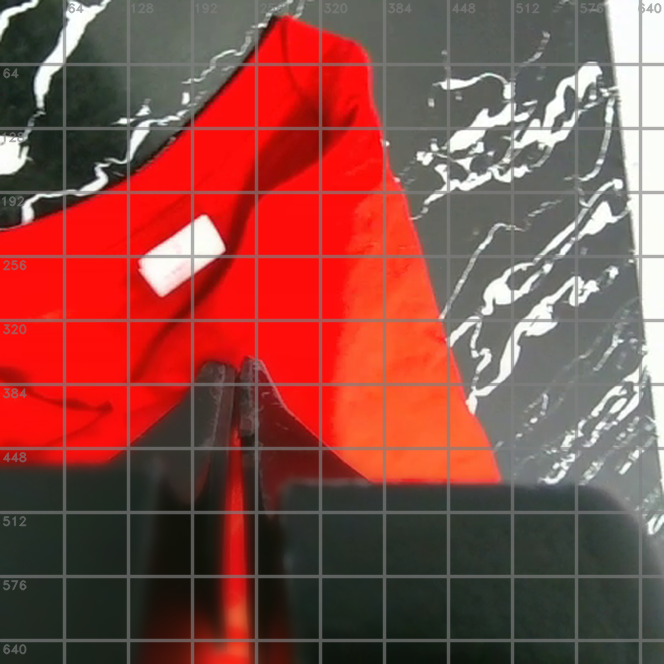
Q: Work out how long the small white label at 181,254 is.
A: 2.8 centimeters
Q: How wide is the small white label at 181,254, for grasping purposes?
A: 1.4 centimeters
